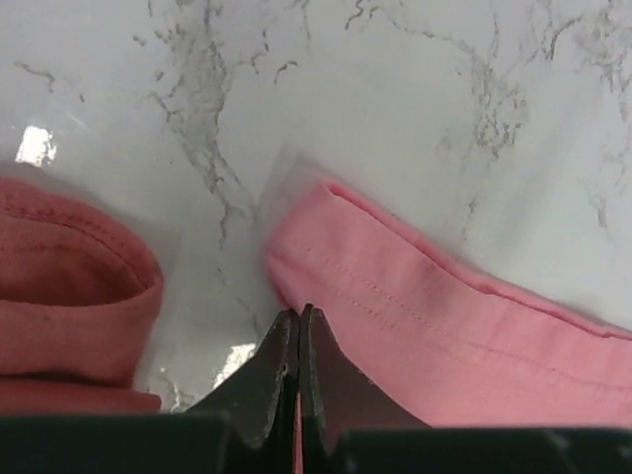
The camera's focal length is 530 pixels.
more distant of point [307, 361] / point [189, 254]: point [189, 254]
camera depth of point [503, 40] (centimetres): 14.6
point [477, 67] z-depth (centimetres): 14.6
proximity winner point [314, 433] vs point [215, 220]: point [314, 433]
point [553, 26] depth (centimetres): 14.9
